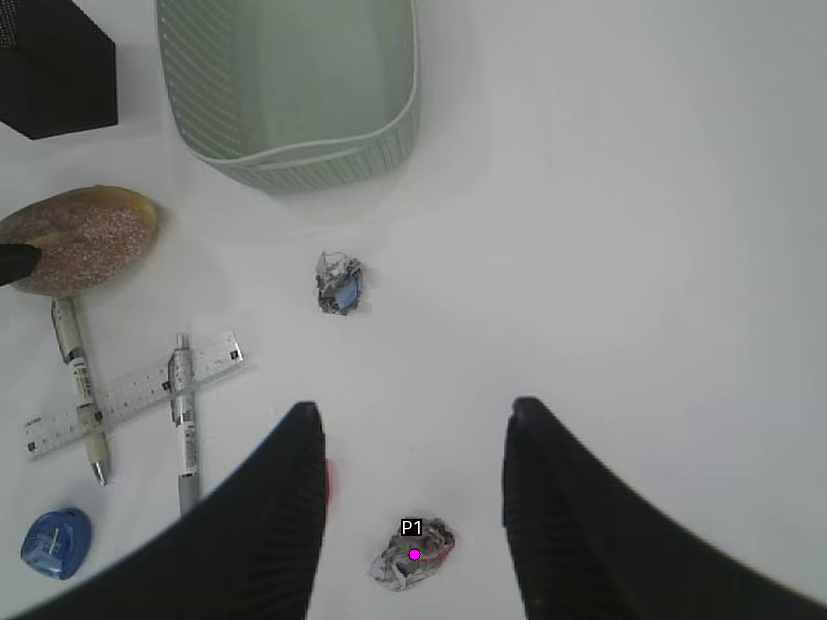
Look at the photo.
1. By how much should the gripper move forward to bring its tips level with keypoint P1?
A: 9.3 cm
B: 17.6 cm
B
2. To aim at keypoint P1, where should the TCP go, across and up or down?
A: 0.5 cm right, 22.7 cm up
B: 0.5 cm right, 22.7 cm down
B
